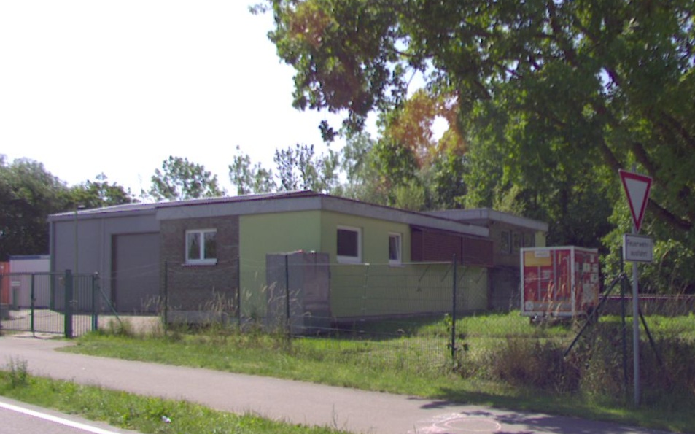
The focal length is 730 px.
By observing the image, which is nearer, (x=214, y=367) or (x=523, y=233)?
(x=214, y=367)

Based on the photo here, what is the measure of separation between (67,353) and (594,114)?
13438 mm

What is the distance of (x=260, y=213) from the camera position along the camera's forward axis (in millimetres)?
22431

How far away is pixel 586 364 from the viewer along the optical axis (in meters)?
9.70

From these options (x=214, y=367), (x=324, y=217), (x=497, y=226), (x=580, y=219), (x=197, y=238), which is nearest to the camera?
(x=214, y=367)

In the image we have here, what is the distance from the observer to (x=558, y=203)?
1891 inches

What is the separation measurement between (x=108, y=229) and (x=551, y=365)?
27.8m

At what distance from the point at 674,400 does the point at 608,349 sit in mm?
1157

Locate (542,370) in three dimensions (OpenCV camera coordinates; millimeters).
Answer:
(2761, 2114, 9961)

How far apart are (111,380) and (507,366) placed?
20.7ft

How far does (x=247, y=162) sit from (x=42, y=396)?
70.7 metres

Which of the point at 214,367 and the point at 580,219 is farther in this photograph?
the point at 580,219

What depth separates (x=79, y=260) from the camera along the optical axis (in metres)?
35.2

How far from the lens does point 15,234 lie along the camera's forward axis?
77.6 m

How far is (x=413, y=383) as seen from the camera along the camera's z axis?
10.7 meters

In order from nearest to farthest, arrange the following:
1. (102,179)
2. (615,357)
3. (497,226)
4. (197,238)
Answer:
(615,357)
(197,238)
(497,226)
(102,179)

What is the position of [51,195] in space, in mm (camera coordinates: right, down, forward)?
(-30849, -1975, 80575)

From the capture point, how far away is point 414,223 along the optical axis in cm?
2578

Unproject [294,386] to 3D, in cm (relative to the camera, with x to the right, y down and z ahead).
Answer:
(-76, 242, 1069)

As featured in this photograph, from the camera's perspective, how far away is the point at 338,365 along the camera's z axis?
42.4 feet

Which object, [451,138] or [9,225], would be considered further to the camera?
[9,225]

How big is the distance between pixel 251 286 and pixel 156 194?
60214 mm

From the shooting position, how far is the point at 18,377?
12.0 meters
